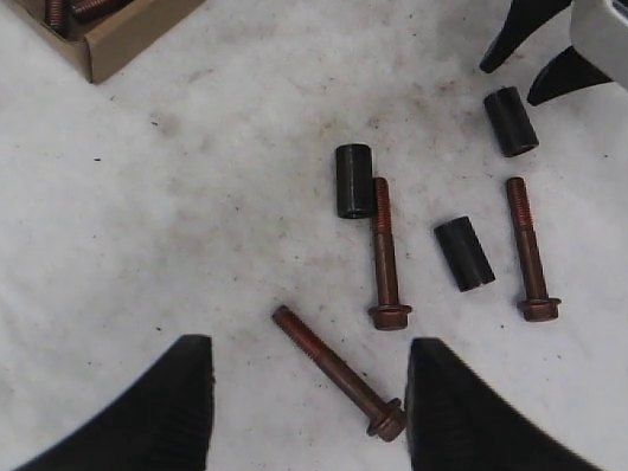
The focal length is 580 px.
Looking from the camera, how much further away is pixel [533, 302] than pixel [167, 356], in m? Leave out the unit. 0.18
I'm checking: pixel [431, 225] further than 0.6 m from the camera? Reply YES or NO. NO
Tell me how far it is between pixel [420, 122] and pixel [167, 356]. Give it in m. Leave out the unit. 0.23
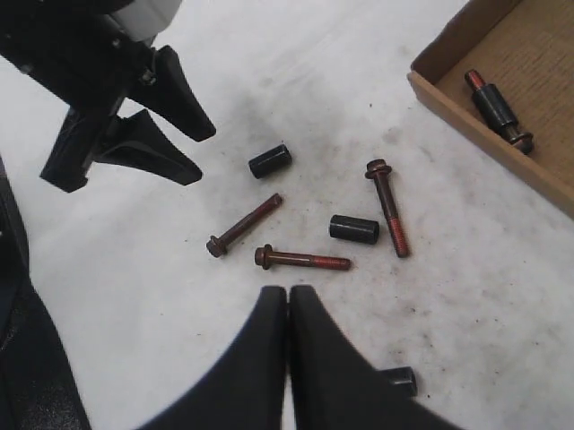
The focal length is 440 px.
Looking from the camera, how much further away is pixel [114, 313] than pixel [458, 204], in m? Leave out the unit. 0.08
I'm checking: pixel [324, 95] further than 0.8 m from the camera? Reply YES or NO. NO
Tell me how far it is between pixel [273, 393] and pixel [76, 230]. Give it in m. Leave out the unit. 0.42
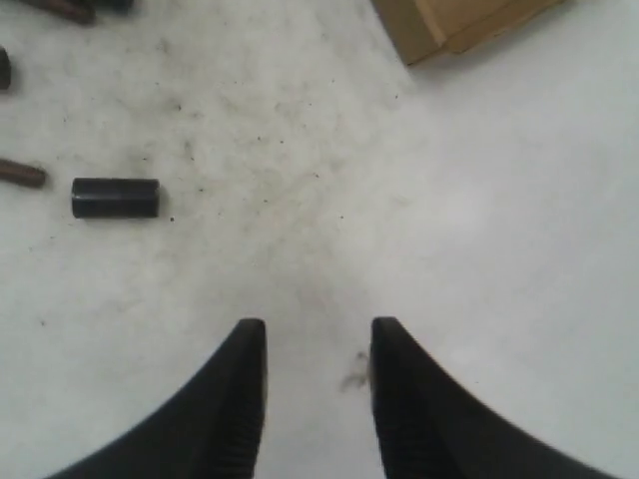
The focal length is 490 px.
Looking from the camera, how much further away is pixel [452, 303] than pixel [93, 458], in m? Leave out the unit. 0.21
I'm checking: pixel [304, 373] further than 0.1 m from the camera? Reply YES or NO. YES
Tell me how far it is between pixel [109, 426] and pixel [304, 373]. Give it in m. Leave out the unit. 0.09
